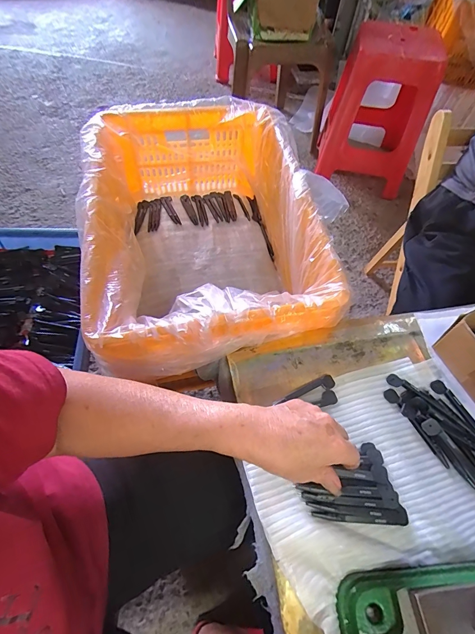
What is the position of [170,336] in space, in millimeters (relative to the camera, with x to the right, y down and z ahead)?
(-83, 24, 409)

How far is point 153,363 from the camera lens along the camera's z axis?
43.1 centimetres

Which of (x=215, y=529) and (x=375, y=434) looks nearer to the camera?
(x=375, y=434)

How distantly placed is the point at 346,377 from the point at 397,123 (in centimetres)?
134.3

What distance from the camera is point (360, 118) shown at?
132.8 cm

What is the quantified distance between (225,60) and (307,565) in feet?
5.886

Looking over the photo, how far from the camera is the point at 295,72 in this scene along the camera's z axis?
1477 millimetres

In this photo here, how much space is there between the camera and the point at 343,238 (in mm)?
1248

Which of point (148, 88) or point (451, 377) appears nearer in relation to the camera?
point (451, 377)

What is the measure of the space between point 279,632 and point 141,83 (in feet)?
6.326

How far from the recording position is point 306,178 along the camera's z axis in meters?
0.548

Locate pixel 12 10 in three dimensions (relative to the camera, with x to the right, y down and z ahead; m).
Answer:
(-0.950, -1.290, 1.401)

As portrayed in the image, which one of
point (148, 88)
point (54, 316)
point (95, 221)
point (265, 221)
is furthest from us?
point (148, 88)

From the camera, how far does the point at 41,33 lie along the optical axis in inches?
58.11

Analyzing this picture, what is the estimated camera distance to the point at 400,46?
0.993m

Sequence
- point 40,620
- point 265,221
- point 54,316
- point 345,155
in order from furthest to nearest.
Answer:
point 345,155 → point 265,221 → point 54,316 → point 40,620

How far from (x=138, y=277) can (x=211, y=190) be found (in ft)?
1.182

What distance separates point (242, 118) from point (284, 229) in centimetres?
23.9

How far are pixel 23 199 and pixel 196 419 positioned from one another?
127.8cm

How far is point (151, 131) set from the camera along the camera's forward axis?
2.113ft

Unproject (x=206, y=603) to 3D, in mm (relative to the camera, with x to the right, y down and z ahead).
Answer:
(-65, 602, 707)

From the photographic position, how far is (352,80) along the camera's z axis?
1.040 metres
